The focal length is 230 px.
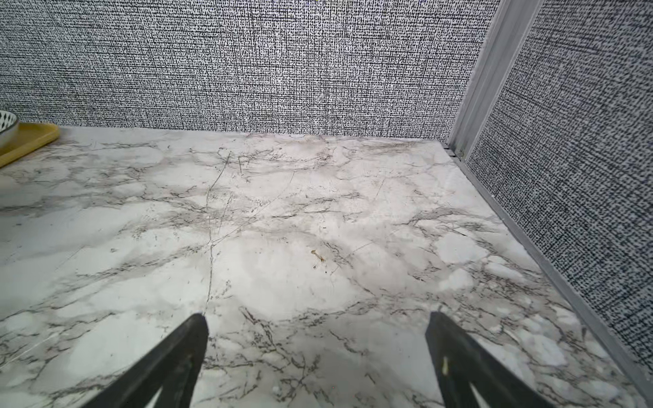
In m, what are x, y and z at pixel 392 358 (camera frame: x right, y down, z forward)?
(0.057, 0.116, 0.177)

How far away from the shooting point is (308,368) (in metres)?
0.171

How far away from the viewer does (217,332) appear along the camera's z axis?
0.188 metres

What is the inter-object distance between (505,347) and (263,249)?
23.0 cm

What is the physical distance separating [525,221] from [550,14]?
0.887 ft

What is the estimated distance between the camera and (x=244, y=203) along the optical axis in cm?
30.7

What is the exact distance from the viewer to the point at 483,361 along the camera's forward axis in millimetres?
67

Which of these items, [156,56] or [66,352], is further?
[156,56]

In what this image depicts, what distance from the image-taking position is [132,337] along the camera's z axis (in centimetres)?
18.3

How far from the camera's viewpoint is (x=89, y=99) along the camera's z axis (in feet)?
1.477

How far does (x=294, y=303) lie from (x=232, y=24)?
418 mm

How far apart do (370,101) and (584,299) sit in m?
0.392

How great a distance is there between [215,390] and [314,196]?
0.716ft

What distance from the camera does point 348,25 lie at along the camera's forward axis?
36.9cm

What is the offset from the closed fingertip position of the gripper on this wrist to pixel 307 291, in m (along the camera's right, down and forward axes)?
(-0.011, 0.032, 0.121)

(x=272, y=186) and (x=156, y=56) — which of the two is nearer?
(x=272, y=186)

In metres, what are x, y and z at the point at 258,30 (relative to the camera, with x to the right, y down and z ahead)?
(-0.101, -0.263, 0.384)

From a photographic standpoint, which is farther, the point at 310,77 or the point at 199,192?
the point at 310,77

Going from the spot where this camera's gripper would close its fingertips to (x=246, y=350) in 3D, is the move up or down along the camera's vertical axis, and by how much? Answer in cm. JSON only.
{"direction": "down", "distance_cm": 6.1}

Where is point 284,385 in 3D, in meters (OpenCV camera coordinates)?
(-0.024, 0.125, 0.162)

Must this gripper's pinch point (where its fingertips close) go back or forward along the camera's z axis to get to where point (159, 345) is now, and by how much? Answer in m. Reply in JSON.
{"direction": "back", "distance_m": 0.020}

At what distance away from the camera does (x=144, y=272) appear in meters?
0.226

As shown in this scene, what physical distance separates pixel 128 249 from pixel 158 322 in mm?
100

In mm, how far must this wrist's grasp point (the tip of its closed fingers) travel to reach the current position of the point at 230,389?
117

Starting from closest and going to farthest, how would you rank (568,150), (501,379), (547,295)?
(501,379) → (547,295) → (568,150)

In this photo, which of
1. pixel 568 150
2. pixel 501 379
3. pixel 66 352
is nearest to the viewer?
pixel 501 379

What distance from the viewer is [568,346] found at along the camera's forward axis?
0.609 ft
